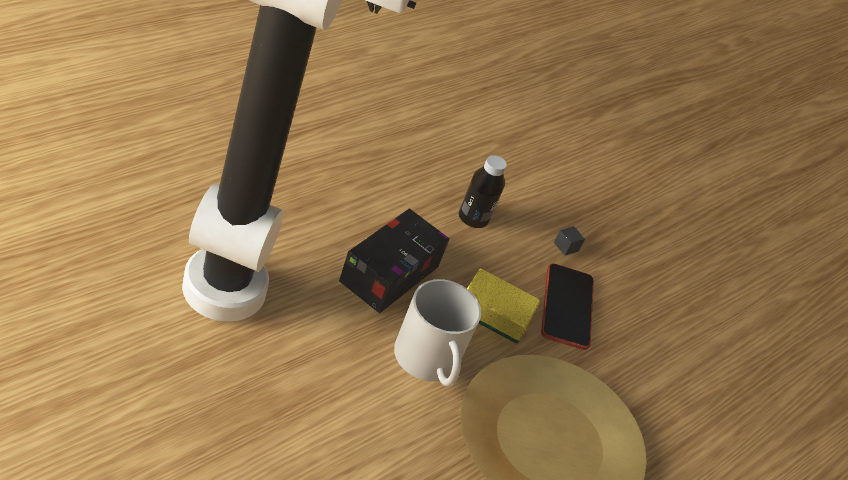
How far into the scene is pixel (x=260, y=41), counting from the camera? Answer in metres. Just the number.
1.11

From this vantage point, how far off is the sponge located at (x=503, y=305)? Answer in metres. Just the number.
1.43

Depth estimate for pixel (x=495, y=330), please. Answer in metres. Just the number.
1.44

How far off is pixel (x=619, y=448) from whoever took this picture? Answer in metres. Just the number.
1.34

